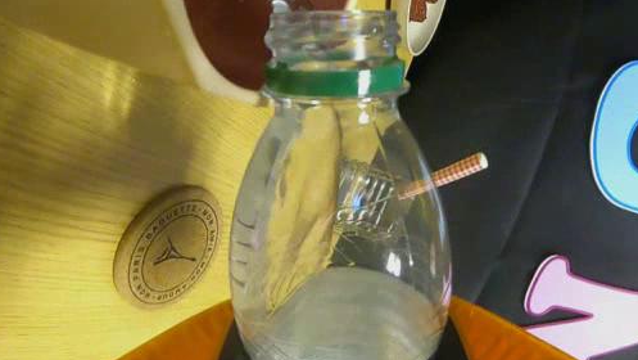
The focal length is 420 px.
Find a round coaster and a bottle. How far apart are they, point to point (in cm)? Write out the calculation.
Round coaster: at (167, 244), depth ≈ 25.2 cm
Bottle: at (339, 247), depth ≈ 8.7 cm
Gap in the image plane ≈ 13.3 cm
Depth gap = 25.2 - 8.7 = 16.5 cm
Straight-line distance = √(gap in the image plane² + depth gap²) = √(13.3² + 16.5²) = 21.2 cm
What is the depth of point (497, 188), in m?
0.602
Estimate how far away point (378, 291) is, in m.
0.088
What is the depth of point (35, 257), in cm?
15.7
